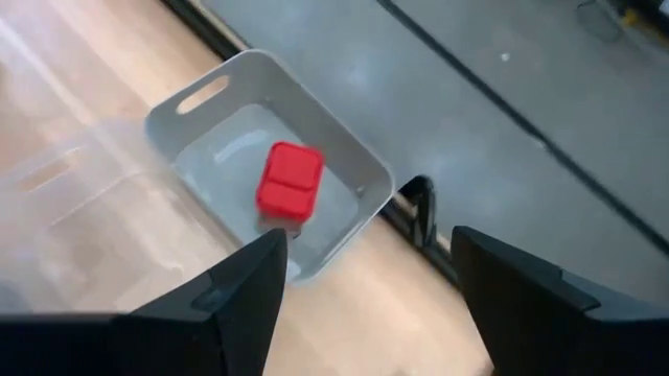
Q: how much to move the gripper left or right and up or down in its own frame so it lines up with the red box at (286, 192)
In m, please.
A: left by 0.048 m, then down by 0.043 m
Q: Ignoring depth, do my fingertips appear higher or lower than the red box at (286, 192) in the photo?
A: lower
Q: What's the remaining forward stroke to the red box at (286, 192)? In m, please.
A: 0.161 m
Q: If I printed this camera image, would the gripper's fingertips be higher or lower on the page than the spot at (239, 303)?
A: higher
